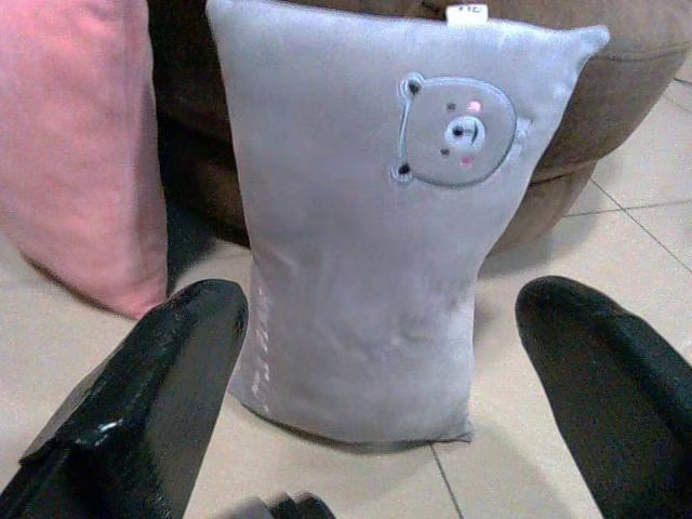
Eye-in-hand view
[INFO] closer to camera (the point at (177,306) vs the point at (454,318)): The point at (177,306)
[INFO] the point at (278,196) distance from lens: 13 in
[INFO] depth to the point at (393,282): 13 in
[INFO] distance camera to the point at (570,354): 3 in
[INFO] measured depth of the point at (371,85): 11 in
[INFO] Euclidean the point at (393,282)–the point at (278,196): 4 in
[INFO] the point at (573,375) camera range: 3 in
